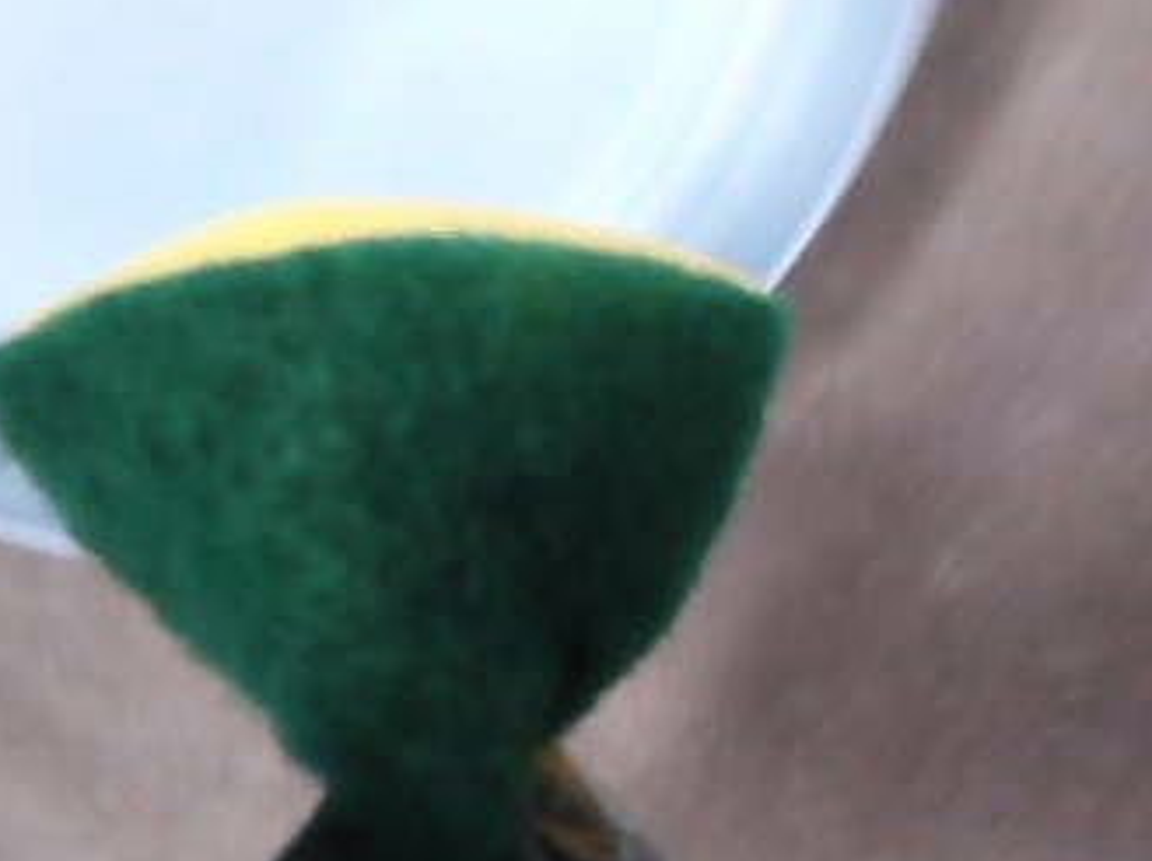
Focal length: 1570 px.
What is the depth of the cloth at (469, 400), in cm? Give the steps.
Real size ≈ 4.3 cm
Endpoints: (199, 654), (638, 242)
Apparent size = √((638 − 199)² + (654 − 242)²) = 602 px
Distance from the camera = focal length × real size / apparent size = 1570 × 4.3 / 602 = 11.2 cm
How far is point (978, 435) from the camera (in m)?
0.272
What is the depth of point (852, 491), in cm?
27.0
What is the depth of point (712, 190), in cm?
26.3
